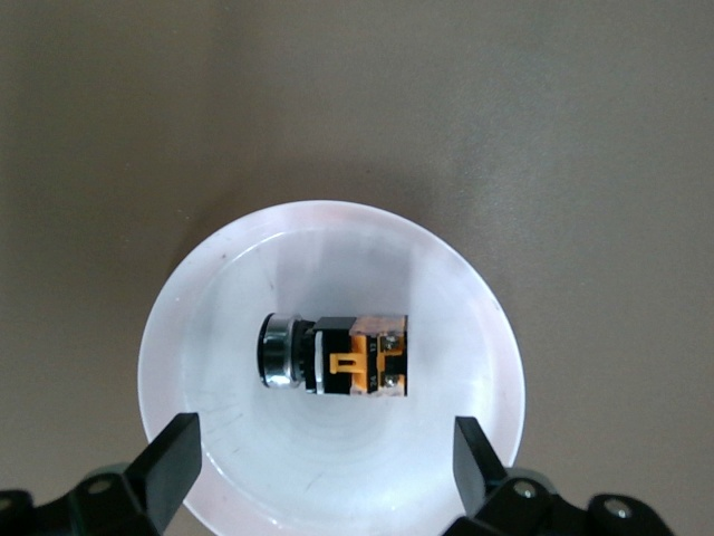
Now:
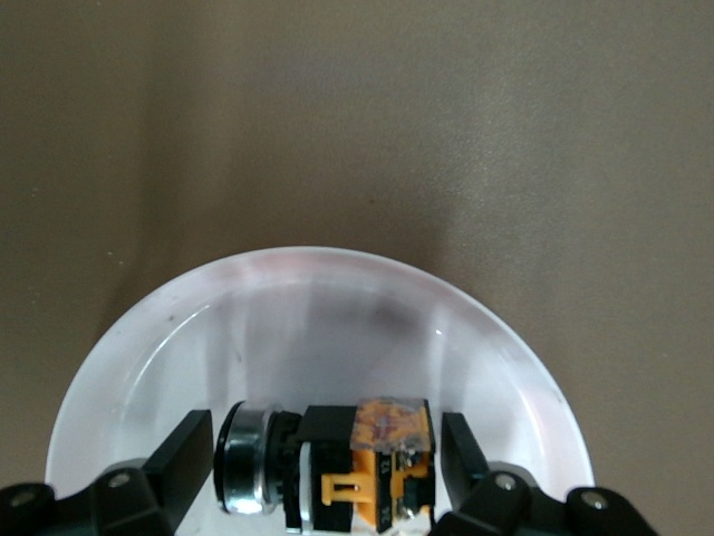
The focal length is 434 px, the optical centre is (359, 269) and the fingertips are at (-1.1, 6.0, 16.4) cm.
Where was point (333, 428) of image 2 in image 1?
[338, 325]
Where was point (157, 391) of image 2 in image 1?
[213, 310]
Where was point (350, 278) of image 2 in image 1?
[352, 226]
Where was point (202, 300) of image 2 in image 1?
[246, 243]
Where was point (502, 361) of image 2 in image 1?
[461, 285]
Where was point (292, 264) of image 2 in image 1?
[310, 215]
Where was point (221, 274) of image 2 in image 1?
[260, 223]
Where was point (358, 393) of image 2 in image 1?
[358, 311]
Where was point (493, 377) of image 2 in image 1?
[455, 298]
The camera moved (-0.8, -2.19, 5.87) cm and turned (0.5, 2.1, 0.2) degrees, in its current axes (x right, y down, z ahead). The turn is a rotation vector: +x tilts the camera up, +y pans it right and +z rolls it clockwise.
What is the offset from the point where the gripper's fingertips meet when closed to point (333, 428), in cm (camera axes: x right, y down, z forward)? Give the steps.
Same point in image 1: (338, 325)
Lens distortion: small
With the camera's turn undone = (338, 325) rotated by (-0.5, -2.1, -0.2) degrees = (322, 329)
Shift in y = 329 - 428 = -99 px
Pixels from centre = 329 - 269 = 60 px
Depth = (focal length * move down - pixels from centre * move ahead) / shift = (434 * (-2.19) - 60 * 5.87) / (-99) = (-950.46 - 352.2) / (-99) = -1302.66 / (-99) = 13.2 cm
Right of the camera = (x - centre x) * depth / focal length = (333 - 359) * 13.2 / 434 = -0.8 cm
Down from the camera = (y - centre y) * depth / focal length = (428 - 269) * 13.2 / 434 = 4.8 cm
Offset = (right, down, depth) - fingertips = (-0.8, 4.8, 13.2) - (-1.1, 6.0, 16.4) = (0.3, -1.2, -3.2) cm
Between the fingers? maybe
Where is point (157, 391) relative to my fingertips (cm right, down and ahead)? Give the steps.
Same point in image 1: (213, 310)
Lens distortion: small
With the camera's turn undone = (213, 310) rotated by (-0.5, -2.1, -0.2) degrees = (195, 315)
Shift in y = 315 - 391 = -76 px
Pixels from centre = 315 - 269 = 46 px
Depth = (focal length * move down - pixels from centre * move ahead) / shift = (434 * (-2.19) - 46 * 5.87) / (-76) = (-950.46 - 270.02) / (-76) = -1220.48 / (-76) = 16.1 cm
Right of the camera = (x - centre x) * depth / focal length = (157 - 359) * 16.1 / 434 = -7.5 cm
Down from the camera = (y - centre y) * depth / focal length = (391 - 269) * 16.1 / 434 = 4.5 cm
Offset = (right, down, depth) - fingertips = (-7.5, 4.5, 16.1) - (-1.1, 6.0, 16.4) = (-6.4, -1.5, -0.3) cm
Between the fingers? no
